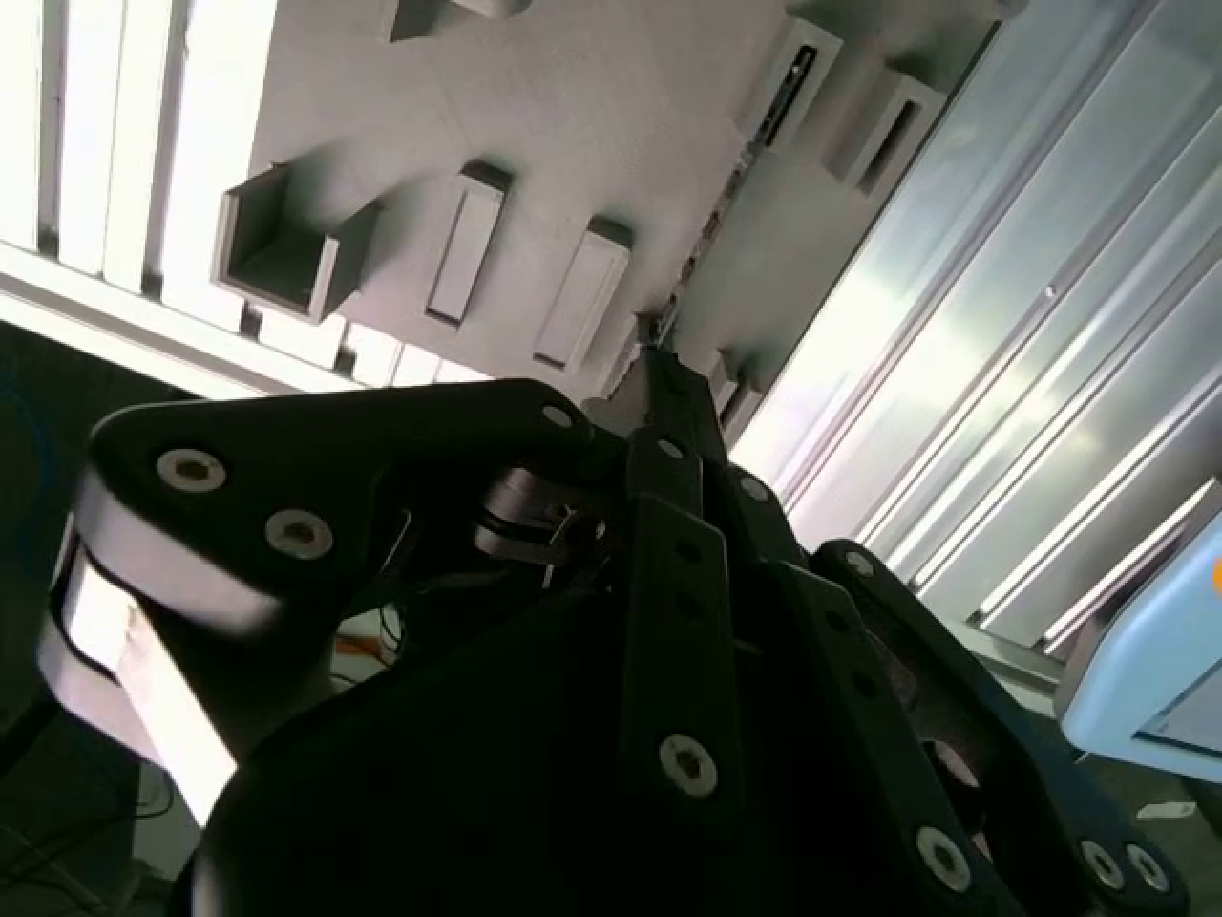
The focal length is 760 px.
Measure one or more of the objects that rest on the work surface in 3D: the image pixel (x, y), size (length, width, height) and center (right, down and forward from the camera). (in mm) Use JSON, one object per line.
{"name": "gray rectangular block", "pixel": [898, 111], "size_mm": [33, 19, 28], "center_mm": [84, -104, 238]}
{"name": "gray slotted holder", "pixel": [260, 256], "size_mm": [42, 36, 36], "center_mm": [-106, -74, 256]}

